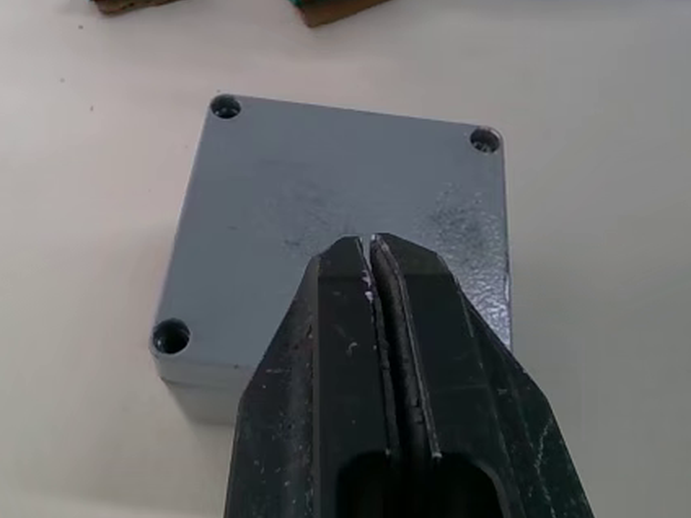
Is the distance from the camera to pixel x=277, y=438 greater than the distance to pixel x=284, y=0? No.
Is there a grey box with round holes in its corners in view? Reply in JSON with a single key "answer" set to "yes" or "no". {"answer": "yes"}
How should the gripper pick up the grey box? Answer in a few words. Open the jaws and grip opposite sides, if they fit.
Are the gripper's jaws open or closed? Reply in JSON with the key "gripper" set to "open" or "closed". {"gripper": "closed"}
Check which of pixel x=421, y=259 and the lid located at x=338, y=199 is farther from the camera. The lid located at x=338, y=199.
